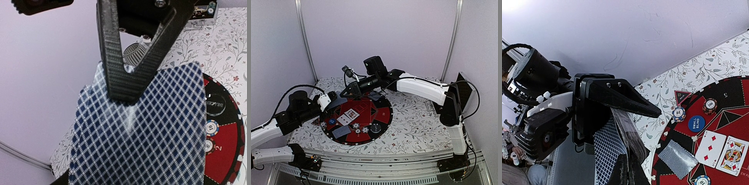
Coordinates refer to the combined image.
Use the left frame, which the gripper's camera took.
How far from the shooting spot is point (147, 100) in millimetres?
65

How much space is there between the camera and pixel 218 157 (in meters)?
0.199

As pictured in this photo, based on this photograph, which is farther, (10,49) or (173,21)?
(10,49)

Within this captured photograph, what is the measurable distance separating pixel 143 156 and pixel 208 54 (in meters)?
0.452

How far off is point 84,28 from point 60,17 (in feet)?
0.426

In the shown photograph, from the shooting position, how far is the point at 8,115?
419mm

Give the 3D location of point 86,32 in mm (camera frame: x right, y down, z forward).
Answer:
(-174, -284, 583)

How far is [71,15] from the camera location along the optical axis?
20.38 inches

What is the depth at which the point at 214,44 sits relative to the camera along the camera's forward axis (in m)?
0.375

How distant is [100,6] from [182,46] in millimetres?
501

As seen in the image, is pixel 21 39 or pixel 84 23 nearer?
pixel 21 39

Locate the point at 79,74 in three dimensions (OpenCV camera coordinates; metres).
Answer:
(-0.204, -0.078, 0.606)

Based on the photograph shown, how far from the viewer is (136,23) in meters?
0.091

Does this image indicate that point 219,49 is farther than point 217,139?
Yes

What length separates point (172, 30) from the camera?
6.7 cm

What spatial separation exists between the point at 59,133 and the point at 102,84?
0.640 meters

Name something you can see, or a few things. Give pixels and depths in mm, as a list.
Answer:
- playing cards (162, 131): 55 mm

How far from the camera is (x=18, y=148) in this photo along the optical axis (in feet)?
1.493
